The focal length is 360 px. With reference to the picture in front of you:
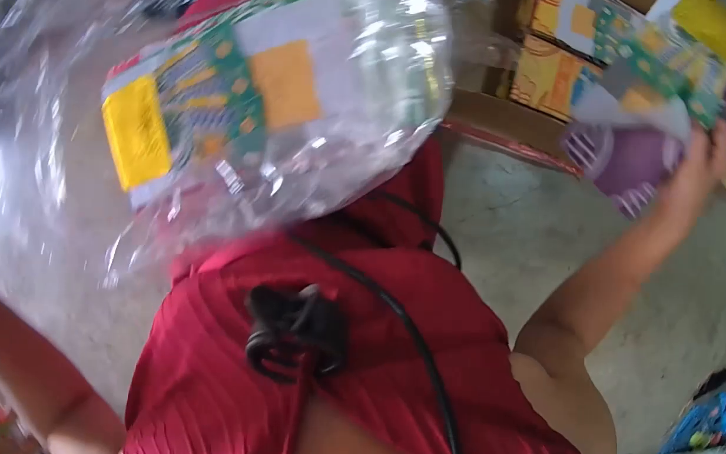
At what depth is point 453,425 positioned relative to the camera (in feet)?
0.50

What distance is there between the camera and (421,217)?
492 millimetres

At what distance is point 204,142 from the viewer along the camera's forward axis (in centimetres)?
28.7

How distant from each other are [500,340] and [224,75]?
0.30 metres

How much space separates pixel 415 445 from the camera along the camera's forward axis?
0.15 metres

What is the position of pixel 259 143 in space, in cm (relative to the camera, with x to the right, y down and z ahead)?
(-8.6, -6.7, 28.4)

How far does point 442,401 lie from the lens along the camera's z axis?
0.527ft

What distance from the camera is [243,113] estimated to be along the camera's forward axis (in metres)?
0.28

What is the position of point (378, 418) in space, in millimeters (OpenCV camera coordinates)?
(5, 92, 158)

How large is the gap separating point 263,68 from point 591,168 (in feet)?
1.18

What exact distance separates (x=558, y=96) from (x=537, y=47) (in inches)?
4.49

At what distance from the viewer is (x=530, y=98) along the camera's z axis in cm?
64.7

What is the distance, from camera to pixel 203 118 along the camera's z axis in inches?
11.13

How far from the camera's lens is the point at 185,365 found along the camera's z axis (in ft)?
0.59

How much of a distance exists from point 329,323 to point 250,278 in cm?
6.9

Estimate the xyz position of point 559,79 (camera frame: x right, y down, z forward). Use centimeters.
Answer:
(40.4, -31.3, 63.5)

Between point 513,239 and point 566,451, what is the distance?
0.75 meters
